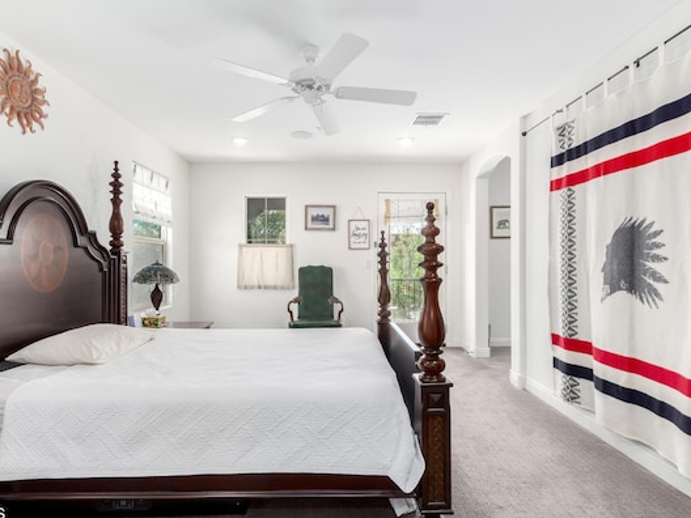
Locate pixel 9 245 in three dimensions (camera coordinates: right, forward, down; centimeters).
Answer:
(-192, 225, -8)

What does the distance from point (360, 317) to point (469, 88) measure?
326 cm

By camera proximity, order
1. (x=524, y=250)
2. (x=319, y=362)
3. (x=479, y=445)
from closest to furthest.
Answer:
(x=319, y=362) → (x=479, y=445) → (x=524, y=250)

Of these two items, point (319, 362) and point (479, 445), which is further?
point (479, 445)

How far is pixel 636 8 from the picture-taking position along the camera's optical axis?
2.28 meters

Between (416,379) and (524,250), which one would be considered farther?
(524,250)

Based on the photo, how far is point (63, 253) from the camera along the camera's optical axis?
270cm

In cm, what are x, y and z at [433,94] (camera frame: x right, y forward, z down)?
(73, 339, -136)

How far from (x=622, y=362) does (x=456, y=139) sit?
9.73 feet

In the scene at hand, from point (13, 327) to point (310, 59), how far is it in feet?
7.87

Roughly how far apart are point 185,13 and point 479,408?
352 centimetres

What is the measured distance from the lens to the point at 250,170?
5.54m

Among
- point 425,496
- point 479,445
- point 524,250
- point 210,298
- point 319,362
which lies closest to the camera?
point 425,496

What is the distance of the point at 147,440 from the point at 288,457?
612mm

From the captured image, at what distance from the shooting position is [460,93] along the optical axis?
338 cm

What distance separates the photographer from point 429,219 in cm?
186

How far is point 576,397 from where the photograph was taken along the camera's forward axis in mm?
2950

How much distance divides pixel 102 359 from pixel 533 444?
2.79 meters

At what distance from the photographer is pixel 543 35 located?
2.54m

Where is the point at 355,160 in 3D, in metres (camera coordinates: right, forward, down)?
(0.13, 5.50, -1.33)

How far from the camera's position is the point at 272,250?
5518mm

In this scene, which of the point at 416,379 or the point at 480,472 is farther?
the point at 480,472

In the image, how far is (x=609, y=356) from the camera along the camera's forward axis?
100 inches
